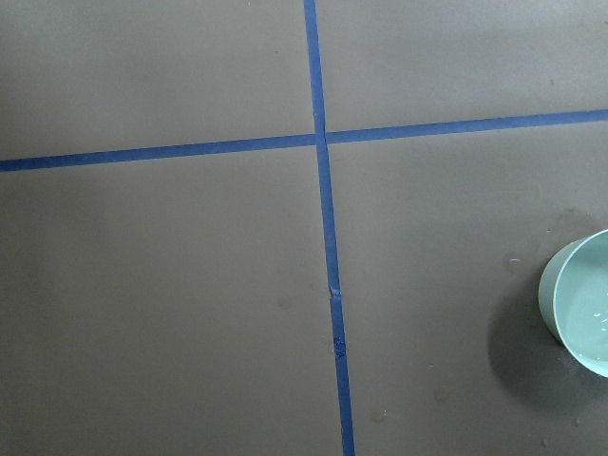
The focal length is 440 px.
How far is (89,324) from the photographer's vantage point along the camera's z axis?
0.376 meters

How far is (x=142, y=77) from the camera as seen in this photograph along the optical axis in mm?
379

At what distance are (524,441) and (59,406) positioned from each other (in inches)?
15.74

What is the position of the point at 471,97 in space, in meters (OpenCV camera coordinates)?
(0.145, -0.115, 0.382)

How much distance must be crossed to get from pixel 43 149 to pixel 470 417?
1.419ft

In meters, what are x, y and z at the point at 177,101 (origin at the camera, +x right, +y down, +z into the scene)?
(-0.109, -0.111, 0.379)

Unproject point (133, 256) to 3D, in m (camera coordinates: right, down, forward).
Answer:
(-0.146, 0.023, 0.377)

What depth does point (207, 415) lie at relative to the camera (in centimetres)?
37.6

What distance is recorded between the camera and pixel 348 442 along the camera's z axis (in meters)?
0.377

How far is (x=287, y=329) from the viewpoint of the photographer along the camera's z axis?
37.8 centimetres

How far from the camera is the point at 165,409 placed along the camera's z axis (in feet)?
1.233

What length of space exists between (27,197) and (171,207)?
0.406 feet

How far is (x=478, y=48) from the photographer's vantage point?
15.06 inches

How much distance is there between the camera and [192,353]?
0.377 meters

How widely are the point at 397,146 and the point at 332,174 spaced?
61 millimetres

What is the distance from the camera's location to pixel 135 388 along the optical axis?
376 mm

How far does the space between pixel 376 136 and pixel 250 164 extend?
112mm

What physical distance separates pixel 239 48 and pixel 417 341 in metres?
0.294
